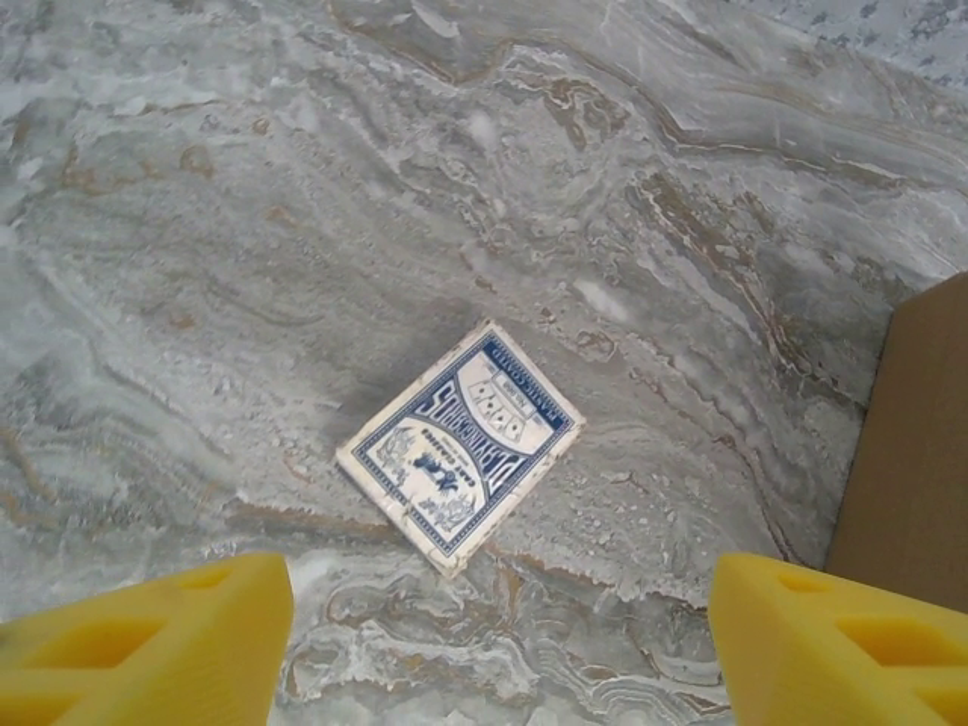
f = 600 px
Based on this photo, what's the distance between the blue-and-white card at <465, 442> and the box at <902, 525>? The actual distance between the blue-and-white card at <465, 442> and the box at <902, 525> is close to 8.0 inches.
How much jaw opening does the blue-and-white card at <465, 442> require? The physical width of the blue-and-white card at <465, 442> comes out to 3.5 inches.
